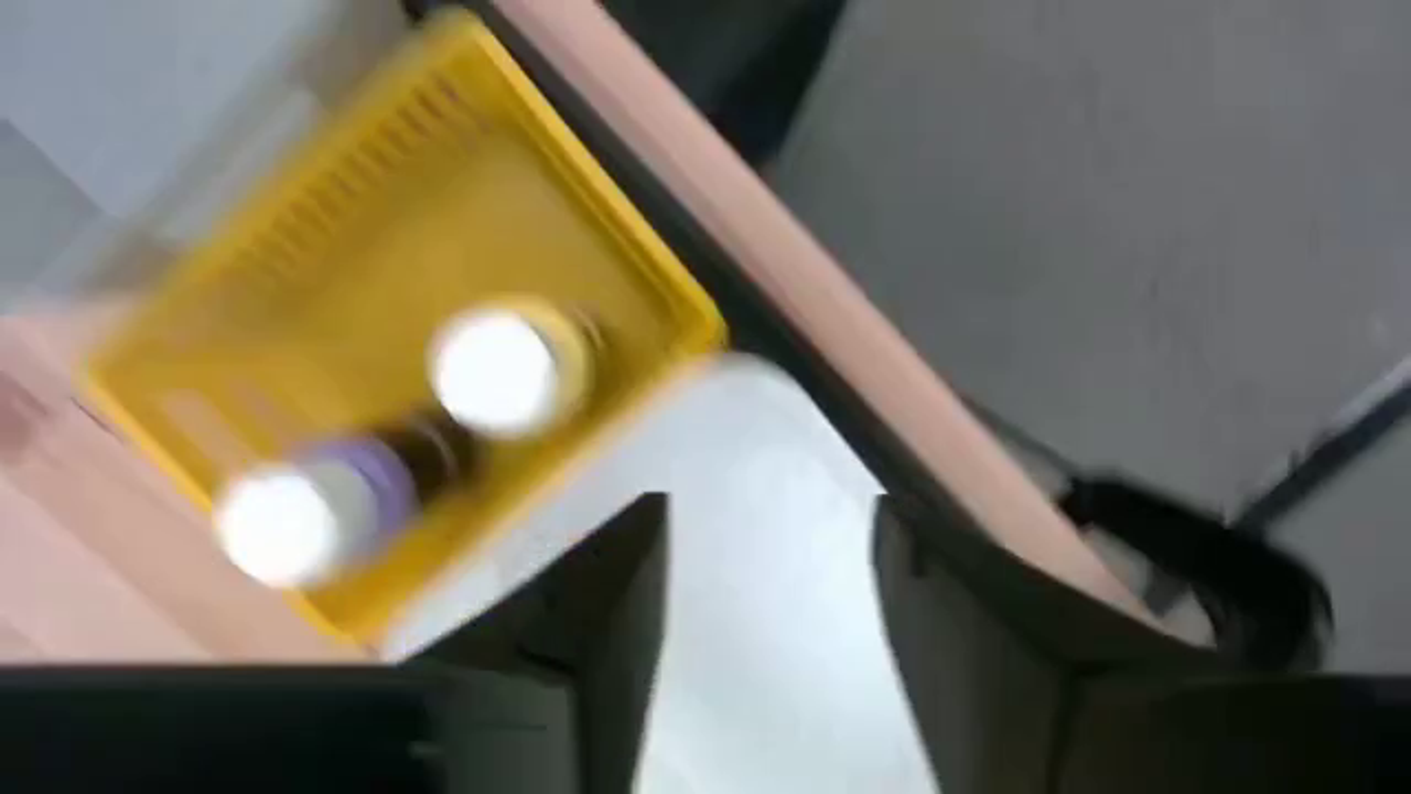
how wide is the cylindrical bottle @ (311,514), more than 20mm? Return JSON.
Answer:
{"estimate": true}
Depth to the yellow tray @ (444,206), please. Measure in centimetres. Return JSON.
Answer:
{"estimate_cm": 25.0}
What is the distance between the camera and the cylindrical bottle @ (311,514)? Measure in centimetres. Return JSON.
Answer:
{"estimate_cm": 16.3}
